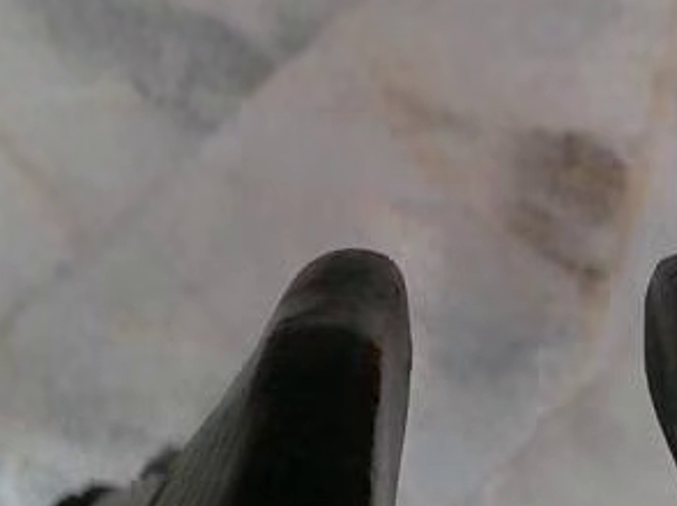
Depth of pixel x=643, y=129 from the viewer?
67.9 cm
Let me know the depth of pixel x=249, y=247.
67.2 cm
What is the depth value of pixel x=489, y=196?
67.5 cm
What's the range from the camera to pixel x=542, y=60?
68.4 cm
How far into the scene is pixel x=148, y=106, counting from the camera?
68.2 cm
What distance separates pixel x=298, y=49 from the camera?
68.6 cm
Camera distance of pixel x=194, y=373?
66.4 cm
